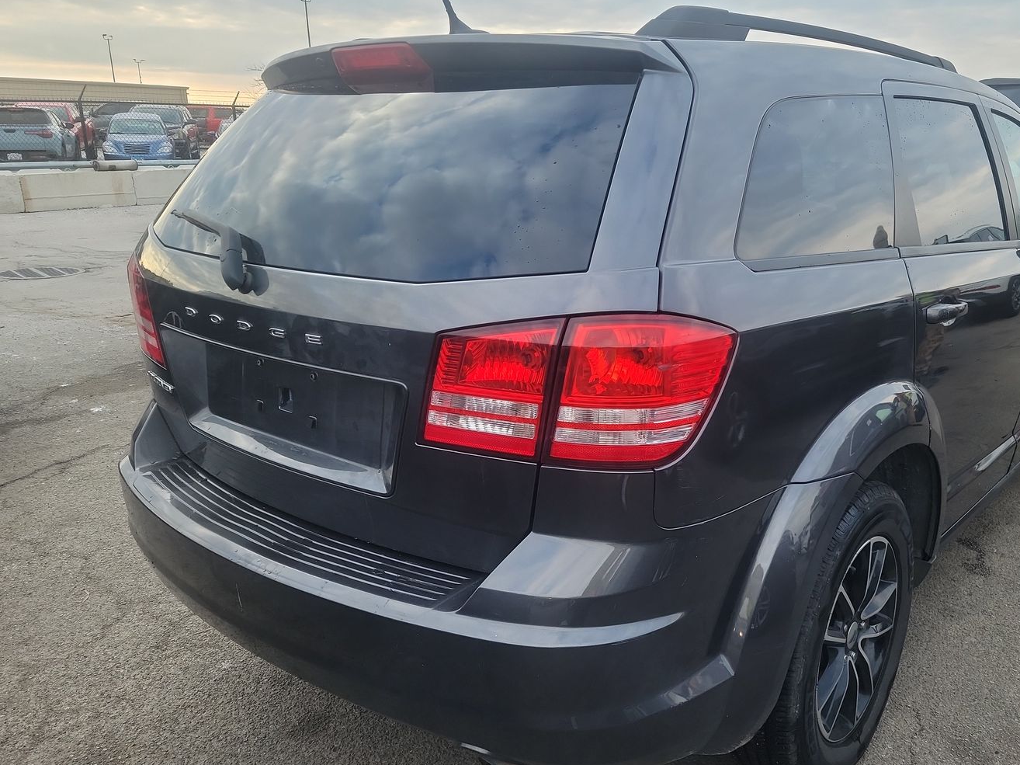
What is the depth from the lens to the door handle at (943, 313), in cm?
191.2
